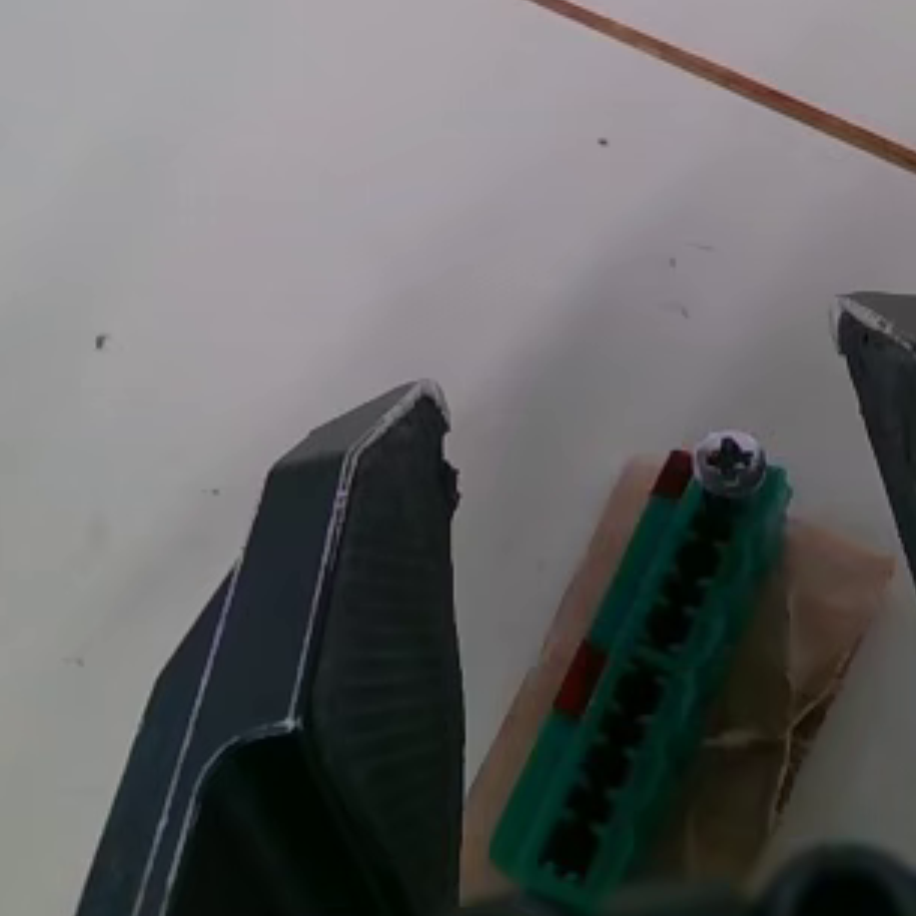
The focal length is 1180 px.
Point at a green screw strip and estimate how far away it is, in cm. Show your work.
Pixel: (659, 650)
Edges: (584, 640), (713, 697)
Size in the image = sqrt((713 - 584)**2 + (697 - 640)**2) = 141 px
True size ~ 1.3 cm
Distance from the camera = focal length * true size / size in the image = 1180 * 1.3 / 141 = 10.9 cm
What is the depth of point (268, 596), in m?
0.072
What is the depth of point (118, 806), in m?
0.064
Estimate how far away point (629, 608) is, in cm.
10.9
